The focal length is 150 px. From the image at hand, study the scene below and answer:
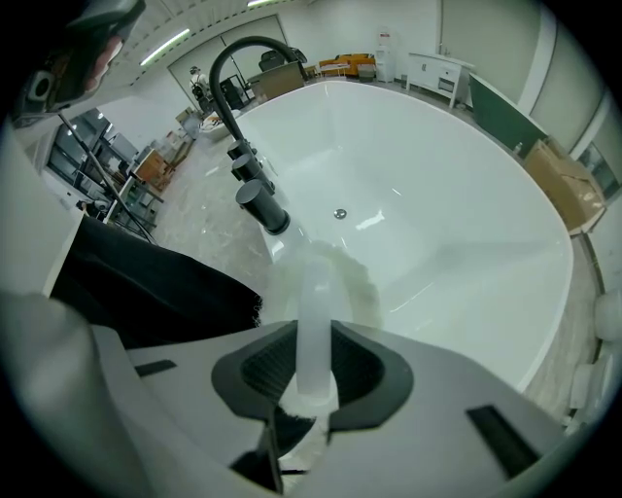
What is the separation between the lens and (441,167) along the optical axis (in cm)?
42.5

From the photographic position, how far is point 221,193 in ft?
4.42

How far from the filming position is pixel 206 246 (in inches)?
43.35

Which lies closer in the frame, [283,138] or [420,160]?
[420,160]

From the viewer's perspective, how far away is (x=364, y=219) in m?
0.72

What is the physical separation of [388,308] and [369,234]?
346 millimetres

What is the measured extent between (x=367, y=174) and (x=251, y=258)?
915mm

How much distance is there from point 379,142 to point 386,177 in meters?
0.19

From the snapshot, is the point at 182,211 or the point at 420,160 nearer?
the point at 420,160

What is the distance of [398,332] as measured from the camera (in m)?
0.48

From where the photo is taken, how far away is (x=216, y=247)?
1065 millimetres

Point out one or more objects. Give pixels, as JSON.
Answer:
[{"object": "bathtub", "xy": [458, 224]}]

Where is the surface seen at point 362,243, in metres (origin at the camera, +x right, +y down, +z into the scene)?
(0.222, -0.030, 0.677)

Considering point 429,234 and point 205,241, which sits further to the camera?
point 205,241

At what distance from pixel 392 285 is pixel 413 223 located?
33.3 centimetres

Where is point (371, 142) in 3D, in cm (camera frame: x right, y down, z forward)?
(31.3, -59.7, 67.8)

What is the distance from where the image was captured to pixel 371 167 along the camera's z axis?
30.70 inches

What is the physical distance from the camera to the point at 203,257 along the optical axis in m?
1.06
